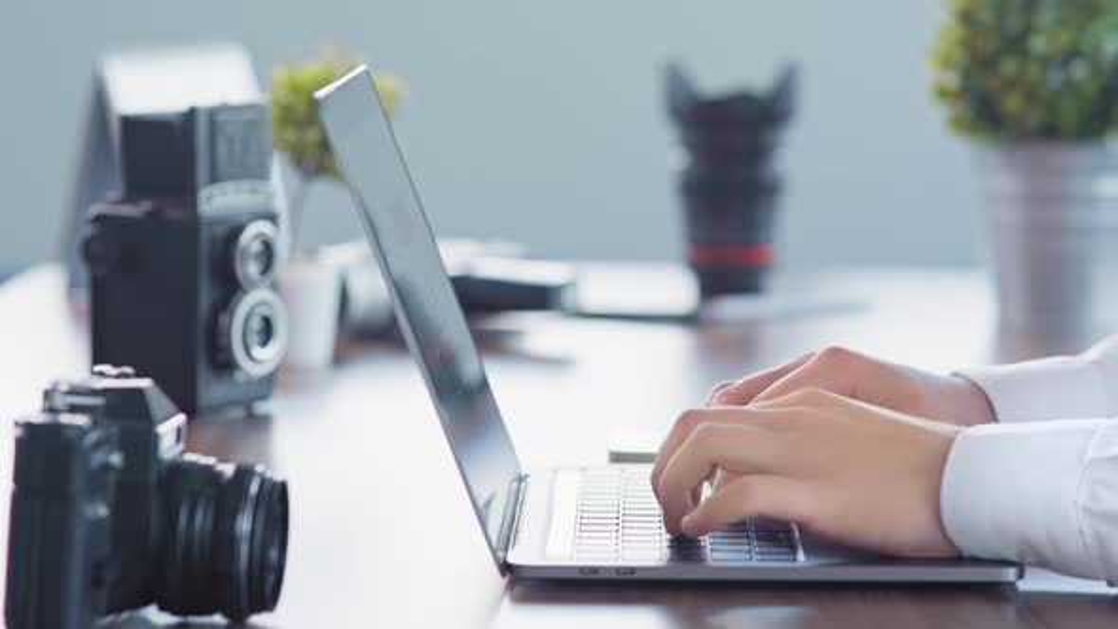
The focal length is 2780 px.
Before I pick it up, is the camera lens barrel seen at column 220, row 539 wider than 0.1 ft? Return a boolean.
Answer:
true
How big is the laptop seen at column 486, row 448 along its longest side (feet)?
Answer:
1.3 ft
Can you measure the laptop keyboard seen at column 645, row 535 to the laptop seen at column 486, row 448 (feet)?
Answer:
0.3 ft
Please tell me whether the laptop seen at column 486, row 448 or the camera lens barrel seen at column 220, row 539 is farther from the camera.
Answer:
the laptop
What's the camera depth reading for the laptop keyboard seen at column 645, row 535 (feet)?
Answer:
4.2 ft
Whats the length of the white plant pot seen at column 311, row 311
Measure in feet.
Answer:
0.2 ft
